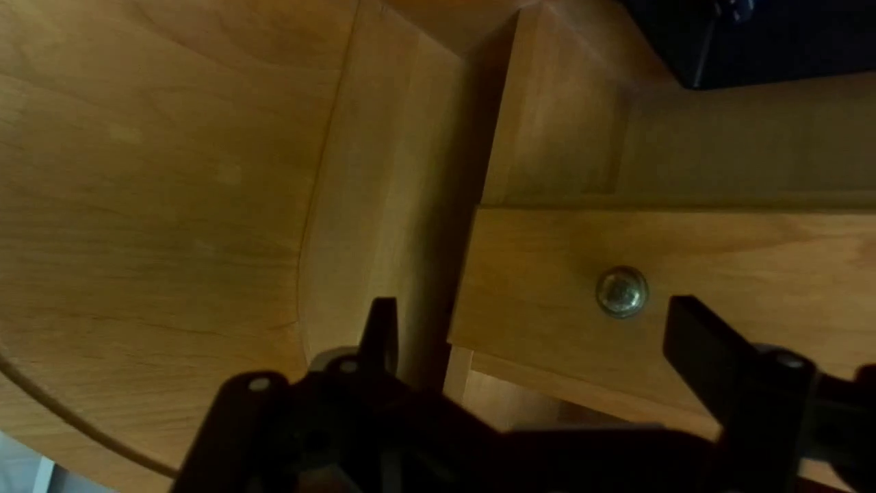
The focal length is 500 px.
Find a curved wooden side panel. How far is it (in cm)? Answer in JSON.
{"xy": [157, 226], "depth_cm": 27.6}
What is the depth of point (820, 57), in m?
0.271
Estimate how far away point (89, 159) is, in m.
0.253
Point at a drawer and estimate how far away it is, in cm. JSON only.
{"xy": [540, 274], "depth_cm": 24.6}
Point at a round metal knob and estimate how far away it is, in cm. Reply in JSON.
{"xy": [622, 292], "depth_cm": 20.1}
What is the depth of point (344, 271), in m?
0.352
